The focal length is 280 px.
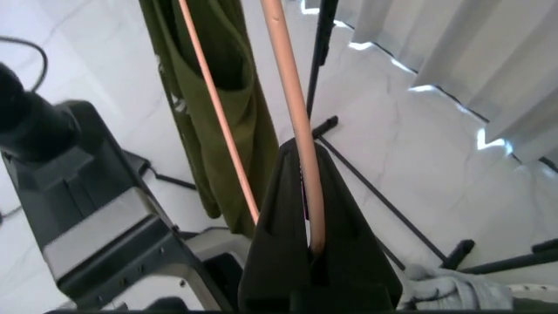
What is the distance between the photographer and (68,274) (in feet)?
1.177

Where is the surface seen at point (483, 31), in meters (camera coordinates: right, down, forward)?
(0.809, -0.490, 1.082)

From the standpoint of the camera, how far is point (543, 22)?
36.10 inches

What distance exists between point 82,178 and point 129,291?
183 mm

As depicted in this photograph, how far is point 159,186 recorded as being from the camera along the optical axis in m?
1.160

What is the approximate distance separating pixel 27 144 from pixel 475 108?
5.114ft

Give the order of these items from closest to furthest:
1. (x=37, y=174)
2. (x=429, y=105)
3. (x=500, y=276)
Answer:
(x=37, y=174), (x=500, y=276), (x=429, y=105)

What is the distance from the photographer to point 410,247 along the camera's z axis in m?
1.049

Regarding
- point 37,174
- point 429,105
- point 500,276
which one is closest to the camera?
point 37,174

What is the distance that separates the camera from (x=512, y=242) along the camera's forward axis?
3.487ft

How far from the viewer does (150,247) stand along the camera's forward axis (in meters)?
0.392

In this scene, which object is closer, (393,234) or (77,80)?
(393,234)

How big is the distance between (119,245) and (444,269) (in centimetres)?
65.1

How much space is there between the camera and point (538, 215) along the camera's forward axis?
3.636ft

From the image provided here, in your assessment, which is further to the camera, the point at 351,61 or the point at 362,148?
the point at 351,61

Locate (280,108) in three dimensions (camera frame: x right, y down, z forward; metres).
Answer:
(0.019, -0.234, 1.353)

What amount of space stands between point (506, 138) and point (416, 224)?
1.863 ft

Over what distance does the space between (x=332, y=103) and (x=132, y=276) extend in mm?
1178

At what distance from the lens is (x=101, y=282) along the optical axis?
37.4 centimetres

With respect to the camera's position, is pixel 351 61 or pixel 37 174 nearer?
pixel 37 174

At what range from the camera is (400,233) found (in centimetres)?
107.3

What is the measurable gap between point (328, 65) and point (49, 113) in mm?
1311

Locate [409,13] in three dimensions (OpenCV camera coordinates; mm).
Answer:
(611, -660, 1278)
